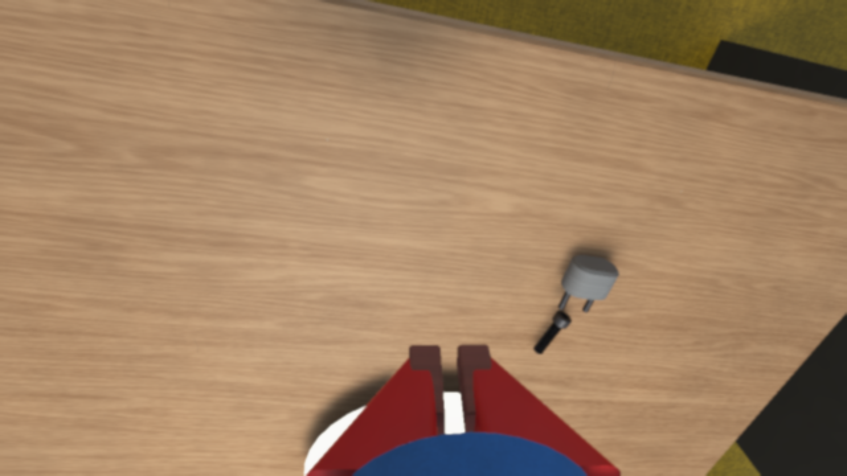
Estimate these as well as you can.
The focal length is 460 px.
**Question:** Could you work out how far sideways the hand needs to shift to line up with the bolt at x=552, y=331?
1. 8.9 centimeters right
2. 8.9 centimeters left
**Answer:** 1.

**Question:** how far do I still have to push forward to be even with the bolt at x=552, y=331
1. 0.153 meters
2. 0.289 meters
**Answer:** 1.

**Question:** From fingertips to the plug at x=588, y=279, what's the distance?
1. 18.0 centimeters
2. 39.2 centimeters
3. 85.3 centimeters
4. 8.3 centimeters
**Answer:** 1.

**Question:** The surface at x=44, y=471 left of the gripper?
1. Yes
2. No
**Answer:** 1.

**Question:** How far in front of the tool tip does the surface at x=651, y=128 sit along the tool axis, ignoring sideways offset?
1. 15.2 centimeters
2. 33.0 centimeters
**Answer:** 1.

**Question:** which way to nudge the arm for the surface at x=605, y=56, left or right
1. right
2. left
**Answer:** 1.

